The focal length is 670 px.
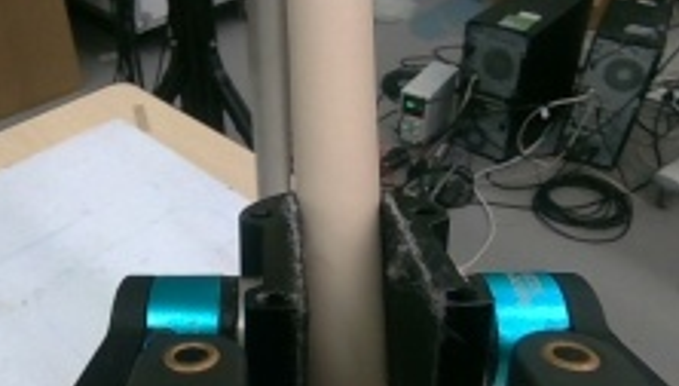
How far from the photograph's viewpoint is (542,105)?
1.66m

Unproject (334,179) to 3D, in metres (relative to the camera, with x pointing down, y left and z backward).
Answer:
(-0.002, 0.001, -0.103)

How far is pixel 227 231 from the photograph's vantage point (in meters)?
0.57

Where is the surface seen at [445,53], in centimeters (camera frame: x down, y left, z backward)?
(-46.7, -34.9, -232.2)

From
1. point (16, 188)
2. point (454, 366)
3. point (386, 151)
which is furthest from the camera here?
point (386, 151)

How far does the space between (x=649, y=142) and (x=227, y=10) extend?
5.065ft

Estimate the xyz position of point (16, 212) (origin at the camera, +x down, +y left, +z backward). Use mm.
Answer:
(18, 296, -583)

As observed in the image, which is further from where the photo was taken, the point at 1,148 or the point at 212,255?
the point at 1,148

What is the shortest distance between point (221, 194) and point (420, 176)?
1.13 metres

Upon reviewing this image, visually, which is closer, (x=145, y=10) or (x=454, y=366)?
(x=454, y=366)

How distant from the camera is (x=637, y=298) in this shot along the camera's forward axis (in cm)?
141.9

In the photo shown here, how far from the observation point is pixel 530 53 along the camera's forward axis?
162.5 centimetres

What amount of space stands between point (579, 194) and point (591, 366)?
171.0cm

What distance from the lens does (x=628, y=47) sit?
5.238 feet

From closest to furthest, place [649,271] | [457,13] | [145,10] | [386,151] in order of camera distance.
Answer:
[649,271] < [386,151] < [145,10] < [457,13]

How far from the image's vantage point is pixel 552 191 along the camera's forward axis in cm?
169.4

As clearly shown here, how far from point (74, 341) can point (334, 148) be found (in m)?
0.42

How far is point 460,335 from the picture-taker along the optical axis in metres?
0.08

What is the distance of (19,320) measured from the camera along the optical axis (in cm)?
47.9

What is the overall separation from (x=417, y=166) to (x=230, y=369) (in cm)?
168.8

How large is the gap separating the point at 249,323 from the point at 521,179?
5.674ft

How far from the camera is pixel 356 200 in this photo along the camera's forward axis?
0.10 meters

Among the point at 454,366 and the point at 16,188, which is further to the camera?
the point at 16,188
